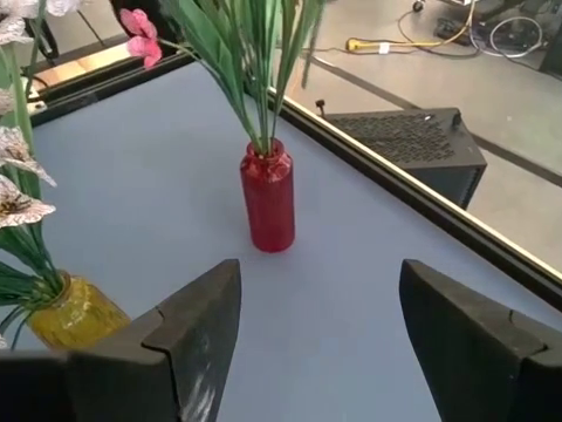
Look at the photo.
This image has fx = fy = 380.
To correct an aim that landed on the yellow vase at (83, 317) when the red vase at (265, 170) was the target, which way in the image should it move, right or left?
right
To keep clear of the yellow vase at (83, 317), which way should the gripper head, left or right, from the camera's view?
right
